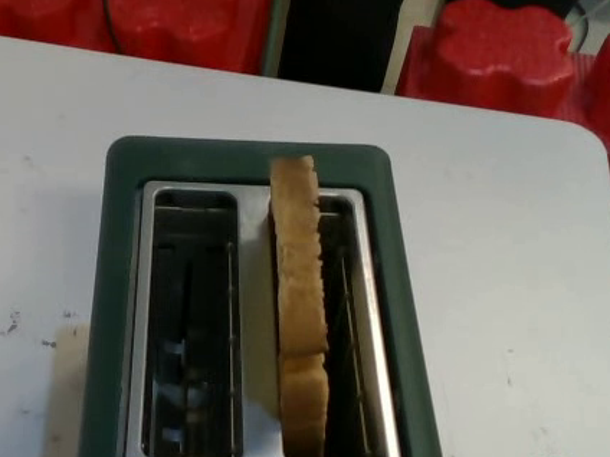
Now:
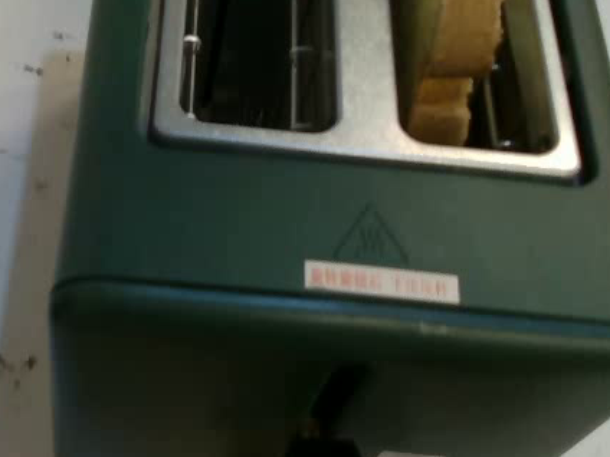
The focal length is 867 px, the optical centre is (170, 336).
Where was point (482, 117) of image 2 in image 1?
[351, 429]
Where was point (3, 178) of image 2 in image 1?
[27, 434]
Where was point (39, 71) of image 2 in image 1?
[53, 344]
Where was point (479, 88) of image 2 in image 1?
[348, 408]
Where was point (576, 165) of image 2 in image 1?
out of view
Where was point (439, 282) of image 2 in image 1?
out of view
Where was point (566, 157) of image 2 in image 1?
out of view
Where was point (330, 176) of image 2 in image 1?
out of view
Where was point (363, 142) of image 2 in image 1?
out of view
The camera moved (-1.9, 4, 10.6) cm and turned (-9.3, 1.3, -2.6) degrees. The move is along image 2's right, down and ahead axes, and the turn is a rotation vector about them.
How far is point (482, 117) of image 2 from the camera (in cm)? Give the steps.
In image 1: (351, 429)
Lens distortion: small
With the camera's turn undone = (351, 429) rotated by (9.3, -1.3, 2.6) degrees = (329, 295)
Disparity in y = 295 - 117 = 178 px
Pixels from centre = 295 - 336 = -41 px
Depth = (focal length * move down - pixels from centre * move ahead) / disparity = (867 * 4 - (-41) * 10.6) / 178 = (3468 - (-434.6)) / 178 = 3902.6 / 178 = 21.9 cm
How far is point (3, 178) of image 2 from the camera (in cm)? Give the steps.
In image 1: (27, 434)
Lens distortion: small
With the camera's turn undone = (27, 434) rotated by (9.3, -1.3, 2.6) degrees = (6, 286)
Disparity in y = 286 - 178 = 108 px
Pixels from centre = 286 - 336 = -50 px
Depth = (focal length * move down - pixels from centre * move ahead) / disparity = (867 * 4 - (-50) * 10.6) / 108 = (3468 - (-530)) / 108 = 3998 / 108 = 37.0 cm
